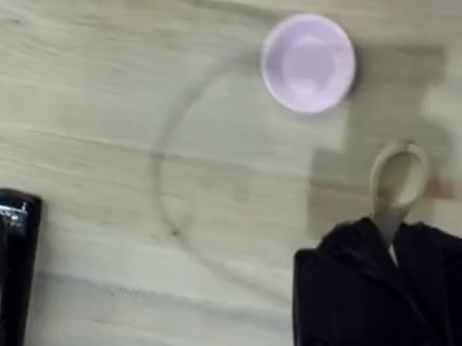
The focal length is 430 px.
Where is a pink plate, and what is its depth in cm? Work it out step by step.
Position in the image: (307, 52)
Edge pixels: (286, 19), (330, 107)
Apparent size = sqrt((330 - 286)^2 + (107 - 19)^2) = 98 px
True size: about 8.1 cm
Depth = focal length * true size / apparent size = 430 * 8.1 / 98 = 35.5 cm
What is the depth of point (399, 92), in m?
0.374
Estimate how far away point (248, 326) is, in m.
0.426
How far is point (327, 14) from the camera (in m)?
0.365
